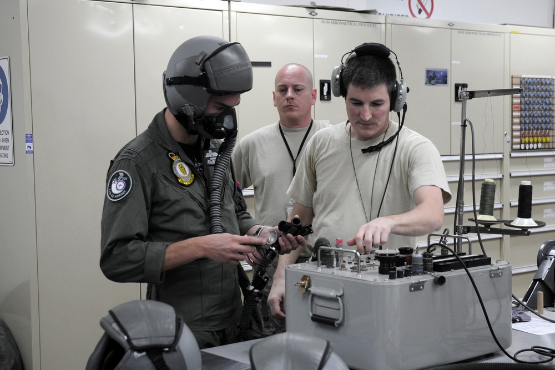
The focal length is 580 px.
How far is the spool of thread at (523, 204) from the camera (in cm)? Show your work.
Edge pixels: (524, 180), (523, 227)
Real span ≈ 18.7 cm
Apparent span = √((524 − 523)² + (227 − 180)²) = 47 px
Distance = focal length × real span / apparent span = 580 × 18.7 / 47 = 230.8 cm
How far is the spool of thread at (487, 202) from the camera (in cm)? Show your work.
Edge pixels: (486, 178), (486, 221)
Real span ≈ 17.2 cm
Apparent span = 221 − 178 = 43 px
Distance = focal length × real span / apparent span = 580 × 17.2 / 43 = 232.0 cm
